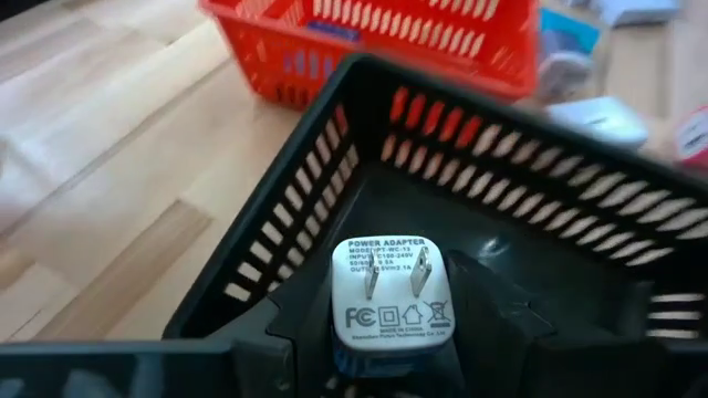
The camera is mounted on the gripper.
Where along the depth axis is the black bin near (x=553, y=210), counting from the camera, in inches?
6 inches
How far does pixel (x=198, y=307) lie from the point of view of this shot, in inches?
3 inches
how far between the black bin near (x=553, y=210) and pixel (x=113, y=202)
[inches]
8 inches
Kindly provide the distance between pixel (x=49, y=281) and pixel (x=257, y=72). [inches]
5 inches
